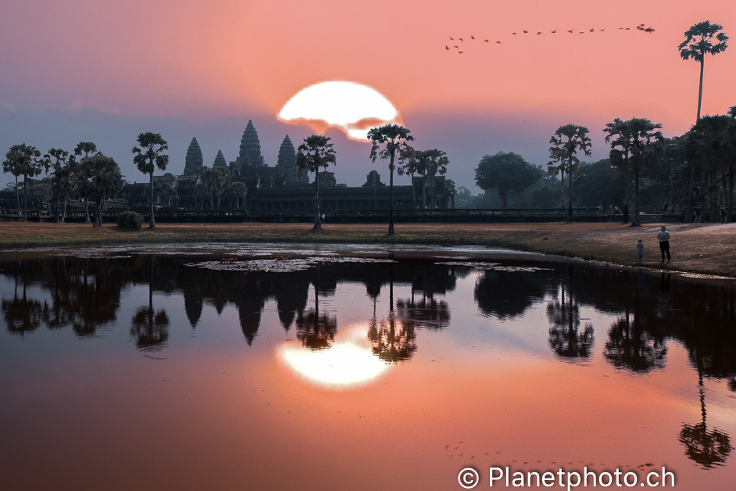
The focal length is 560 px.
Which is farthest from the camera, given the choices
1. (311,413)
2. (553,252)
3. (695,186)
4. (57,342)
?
(695,186)

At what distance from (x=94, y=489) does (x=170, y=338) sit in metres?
6.20

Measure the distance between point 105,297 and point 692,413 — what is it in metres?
15.4

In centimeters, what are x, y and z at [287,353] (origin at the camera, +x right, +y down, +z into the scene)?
(-149, 199, 1015)

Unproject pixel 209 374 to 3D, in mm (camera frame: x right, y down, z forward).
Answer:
(-2505, 2035, 8728)

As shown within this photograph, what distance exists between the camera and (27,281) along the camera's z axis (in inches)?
802

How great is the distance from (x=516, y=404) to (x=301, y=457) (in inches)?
123

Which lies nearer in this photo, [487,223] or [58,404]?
[58,404]

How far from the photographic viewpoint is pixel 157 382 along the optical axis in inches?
324

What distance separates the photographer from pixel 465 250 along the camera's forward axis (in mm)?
39406

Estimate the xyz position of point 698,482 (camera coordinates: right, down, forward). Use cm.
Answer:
(318, 229, 541)

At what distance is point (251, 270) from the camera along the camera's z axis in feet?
80.1

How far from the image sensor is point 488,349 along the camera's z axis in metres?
10.6

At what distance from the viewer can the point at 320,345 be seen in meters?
10.9

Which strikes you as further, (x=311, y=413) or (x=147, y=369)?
(x=147, y=369)

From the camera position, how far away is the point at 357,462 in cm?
580

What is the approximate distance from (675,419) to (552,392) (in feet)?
5.12

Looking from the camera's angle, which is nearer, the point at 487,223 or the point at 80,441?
the point at 80,441

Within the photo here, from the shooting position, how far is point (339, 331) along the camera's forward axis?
39.9 ft

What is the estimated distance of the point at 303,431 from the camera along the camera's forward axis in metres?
6.55

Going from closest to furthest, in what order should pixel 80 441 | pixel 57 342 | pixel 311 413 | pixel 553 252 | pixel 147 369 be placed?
pixel 80 441 → pixel 311 413 → pixel 147 369 → pixel 57 342 → pixel 553 252

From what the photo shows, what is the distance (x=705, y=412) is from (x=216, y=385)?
21.8 feet

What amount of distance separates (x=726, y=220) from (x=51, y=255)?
49.6 meters
